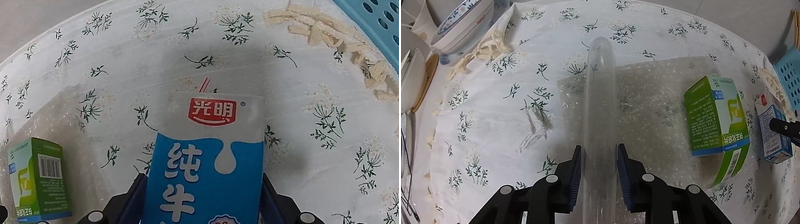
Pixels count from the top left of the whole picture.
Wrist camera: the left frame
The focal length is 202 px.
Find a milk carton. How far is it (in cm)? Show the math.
Pixel: (204, 176)
Edge pixels: (147, 173), (261, 190)
Apparent size = sqrt((261 - 147)**2 + (190 - 173)**2) = 115 px
Real size ~ 6.1 cm
Distance from the camera = focal length * real size / apparent size = 202 * 6.1 / 115 = 10.7 cm
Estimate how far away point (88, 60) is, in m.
0.200
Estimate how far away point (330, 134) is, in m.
0.151
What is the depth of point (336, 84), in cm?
16.0
